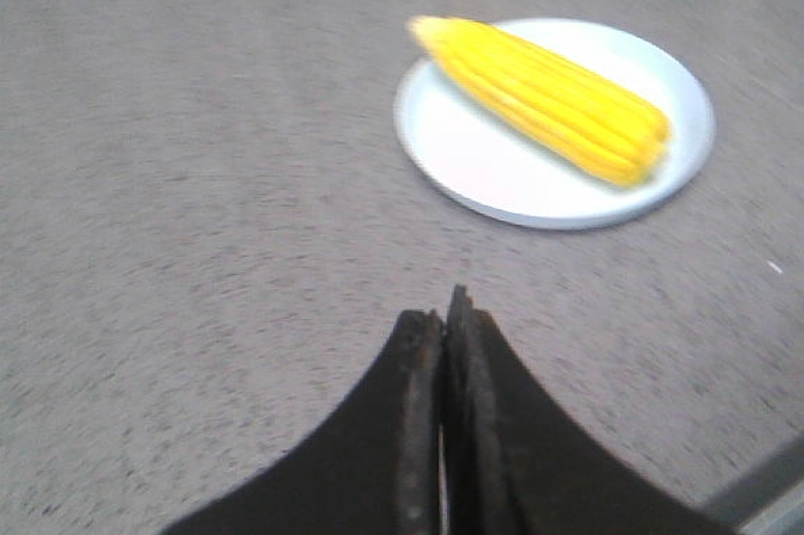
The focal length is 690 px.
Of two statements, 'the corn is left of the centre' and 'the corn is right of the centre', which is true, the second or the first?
The second
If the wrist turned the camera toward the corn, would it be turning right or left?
Right
